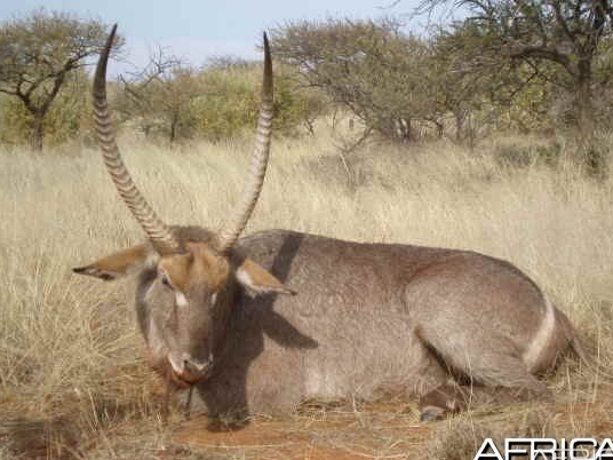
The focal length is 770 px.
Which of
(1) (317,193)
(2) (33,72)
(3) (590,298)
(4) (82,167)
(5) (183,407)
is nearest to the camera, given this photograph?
(5) (183,407)

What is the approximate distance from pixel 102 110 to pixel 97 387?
1.93m

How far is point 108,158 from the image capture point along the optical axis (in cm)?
409

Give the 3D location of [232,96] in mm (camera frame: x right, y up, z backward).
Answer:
(-2102, 3799, -21797)

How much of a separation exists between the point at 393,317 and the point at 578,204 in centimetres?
471

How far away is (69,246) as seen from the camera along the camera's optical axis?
683 cm

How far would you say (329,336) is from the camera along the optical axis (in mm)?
4719

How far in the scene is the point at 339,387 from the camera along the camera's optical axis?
4.64 metres

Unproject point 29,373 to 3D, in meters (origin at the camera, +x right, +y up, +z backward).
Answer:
(-1.84, -0.95, -5.13)

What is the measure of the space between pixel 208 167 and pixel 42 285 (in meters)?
5.97

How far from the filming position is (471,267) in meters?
4.77

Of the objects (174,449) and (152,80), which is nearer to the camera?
(174,449)

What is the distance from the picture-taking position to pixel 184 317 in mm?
3893

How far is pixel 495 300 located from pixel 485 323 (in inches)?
6.6

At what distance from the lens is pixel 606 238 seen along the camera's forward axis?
6.82 m

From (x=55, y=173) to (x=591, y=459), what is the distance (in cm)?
959

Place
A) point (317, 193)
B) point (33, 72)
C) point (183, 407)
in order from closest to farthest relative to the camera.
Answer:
point (183, 407) → point (317, 193) → point (33, 72)

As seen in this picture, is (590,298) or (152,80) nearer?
(590,298)

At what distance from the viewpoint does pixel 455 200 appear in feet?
31.6

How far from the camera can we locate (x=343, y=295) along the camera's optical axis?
484 centimetres

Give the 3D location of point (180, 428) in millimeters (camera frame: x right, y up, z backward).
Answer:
(-720, -1130, -4386)

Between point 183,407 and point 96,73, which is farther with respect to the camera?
point 183,407

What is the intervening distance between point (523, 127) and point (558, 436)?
46.5 feet
